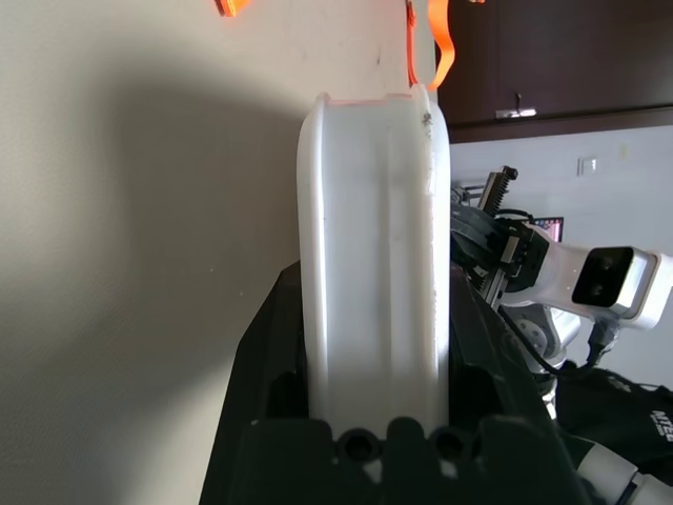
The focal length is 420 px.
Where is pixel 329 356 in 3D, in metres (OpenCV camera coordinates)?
(-0.001, 0.020, 0.082)

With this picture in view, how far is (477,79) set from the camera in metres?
2.018

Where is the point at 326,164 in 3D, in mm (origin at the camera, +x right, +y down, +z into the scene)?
(-2, -17, 81)

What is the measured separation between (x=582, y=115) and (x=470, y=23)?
26.69 inches

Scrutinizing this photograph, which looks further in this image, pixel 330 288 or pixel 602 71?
pixel 602 71

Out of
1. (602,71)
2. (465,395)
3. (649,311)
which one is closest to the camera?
(465,395)

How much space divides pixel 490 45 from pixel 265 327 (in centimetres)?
224.6

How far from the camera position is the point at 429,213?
0.261 feet

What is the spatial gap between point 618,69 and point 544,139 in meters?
0.396

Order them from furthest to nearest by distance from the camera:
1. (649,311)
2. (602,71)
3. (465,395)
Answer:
(602,71), (649,311), (465,395)

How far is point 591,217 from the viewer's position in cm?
204.6

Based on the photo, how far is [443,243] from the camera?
81mm

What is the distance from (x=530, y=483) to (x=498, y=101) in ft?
7.361

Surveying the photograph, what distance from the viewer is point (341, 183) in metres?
0.080

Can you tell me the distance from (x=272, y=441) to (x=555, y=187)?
2309mm

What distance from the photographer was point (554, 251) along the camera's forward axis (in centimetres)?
31.2

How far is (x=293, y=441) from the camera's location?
0.211ft

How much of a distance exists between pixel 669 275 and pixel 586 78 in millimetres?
2034

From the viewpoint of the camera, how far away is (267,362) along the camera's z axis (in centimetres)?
8.1

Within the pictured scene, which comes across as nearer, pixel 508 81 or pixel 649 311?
pixel 649 311

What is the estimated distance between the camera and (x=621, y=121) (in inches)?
73.93

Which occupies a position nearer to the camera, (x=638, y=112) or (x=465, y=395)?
(x=465, y=395)

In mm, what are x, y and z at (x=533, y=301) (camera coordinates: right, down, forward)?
(152, 36, 320)
